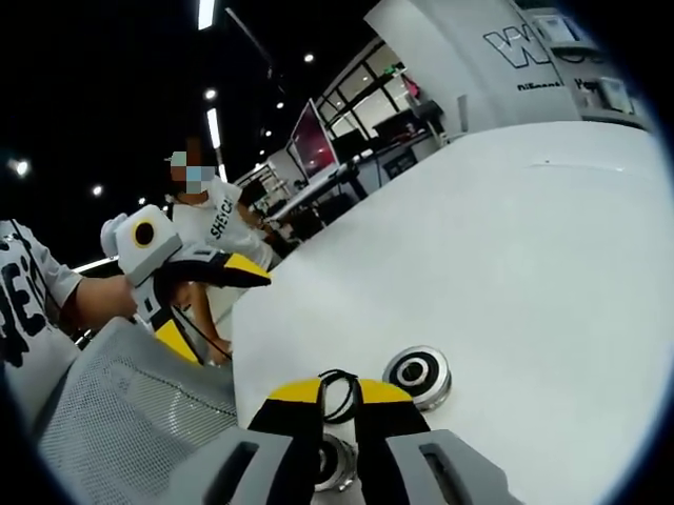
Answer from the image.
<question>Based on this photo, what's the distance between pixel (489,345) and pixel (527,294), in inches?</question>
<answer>2.1</answer>
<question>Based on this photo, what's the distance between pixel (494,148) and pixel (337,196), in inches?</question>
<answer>78.3</answer>
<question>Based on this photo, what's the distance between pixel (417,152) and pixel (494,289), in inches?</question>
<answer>86.4</answer>
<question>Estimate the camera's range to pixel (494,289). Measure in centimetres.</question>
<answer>15.0</answer>
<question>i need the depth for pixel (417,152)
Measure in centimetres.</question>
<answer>189.6</answer>
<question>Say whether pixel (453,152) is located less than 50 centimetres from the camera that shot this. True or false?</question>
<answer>False</answer>
